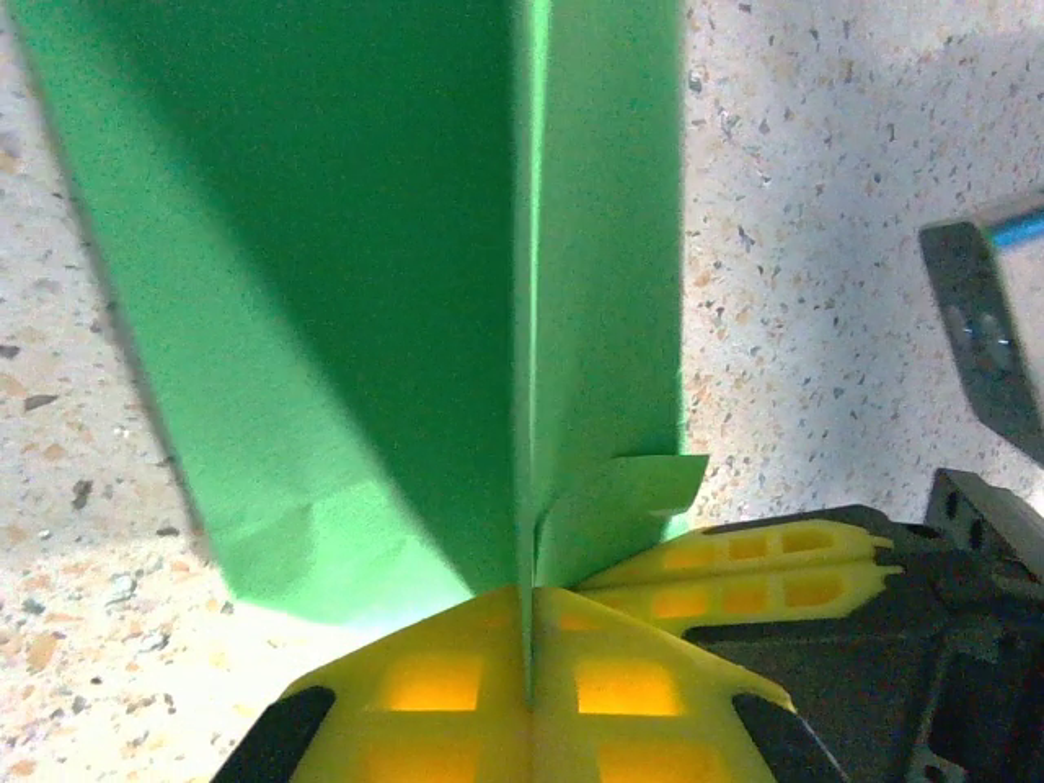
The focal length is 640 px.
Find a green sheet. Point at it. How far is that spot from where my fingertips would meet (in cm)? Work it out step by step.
Where the fingertips would meet: at (530, 623), depth: about 9.3 cm
Green sheet: at (382, 224), depth: about 9.3 cm
Ahead = object depth - fingertip depth = 9.3 - 9.3 = 0.0 cm
Right of the fingertips: about -2.2 cm
Down from the fingertips: about -5.9 cm
Total distance = sqrt(ahead^2 + right^2 + down^2) = sqrt(0.0^2 + (-2.2)^2 + (-5.9)^2) = 6.3 cm
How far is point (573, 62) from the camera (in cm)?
10.0
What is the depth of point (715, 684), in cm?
6.4
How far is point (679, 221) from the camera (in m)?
0.126
